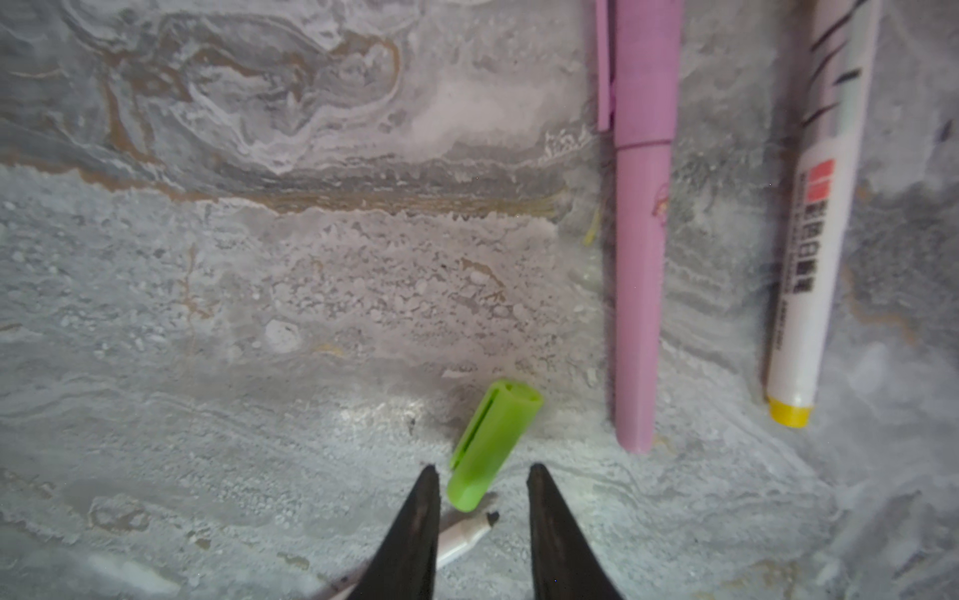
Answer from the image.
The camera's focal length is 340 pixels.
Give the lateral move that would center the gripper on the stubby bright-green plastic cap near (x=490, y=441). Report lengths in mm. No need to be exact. right by 3
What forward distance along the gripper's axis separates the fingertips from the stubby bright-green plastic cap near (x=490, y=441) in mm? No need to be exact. 7
